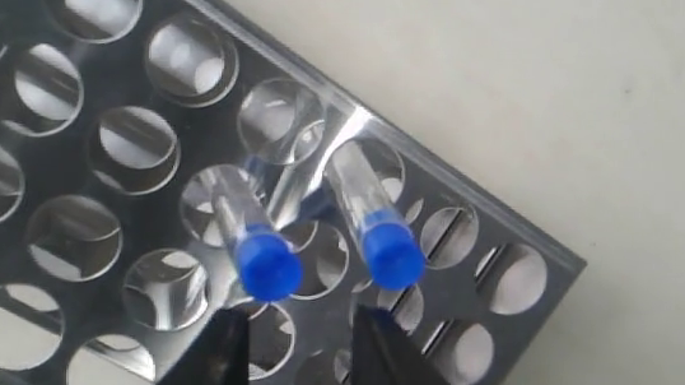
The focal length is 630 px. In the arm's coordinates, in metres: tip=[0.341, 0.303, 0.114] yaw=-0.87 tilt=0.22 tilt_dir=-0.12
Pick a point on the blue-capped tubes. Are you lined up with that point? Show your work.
Blue-capped tubes: pixel (268, 264)
Where the gripper would land: (246, 198)
Offset right in the image ≈ -0.006 m, after correcting for the viewing angle (in raw pixels, the point is right of the landing spot)
Offset up in the image ≈ 0.014 m, after correcting for the viewing angle (in raw pixels, the point is below the landing spot)
Image right, in the arm's axes = (cos(yaw), sin(yaw)) = (cos(-0.87), sin(-0.87)) = (0.645, -0.764)
Image up, in the arm's axes = (-sin(yaw), cos(yaw)) = (0.764, 0.645)
Move = offset right × image right + offset up × image up = -0.006 × (0.645, -0.764) + 0.014 × (0.764, 0.645) = (0.007, 0.014) m
Goal = tip + move = (0.341, 0.303) + (0.007, 0.014) = (0.348, 0.317) m
Length of the move = √(0.007² + 0.014²) = 0.016 m
Lined up (within 0.02 m)? 0.016 < 0.02, so yes
